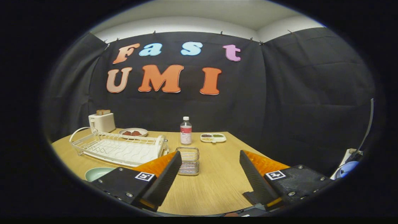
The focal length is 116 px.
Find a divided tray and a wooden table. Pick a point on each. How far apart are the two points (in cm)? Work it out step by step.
Divided tray: at (213, 137), depth ≈ 72.8 cm
Wooden table: at (218, 186), depth ≈ 27.0 cm
Difference across the image ≈ 6.7 cm
Depth difference = 72.8 − 27.0 = 45.8 cm
Distance = √(difference across the image² + depth difference²) = √(6.7² + 45.8²) = 46.3 cm
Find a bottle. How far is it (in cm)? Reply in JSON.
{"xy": [186, 131], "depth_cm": 57.7}
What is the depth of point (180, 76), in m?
0.84
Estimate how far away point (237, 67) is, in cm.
91.3
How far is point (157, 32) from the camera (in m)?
0.79
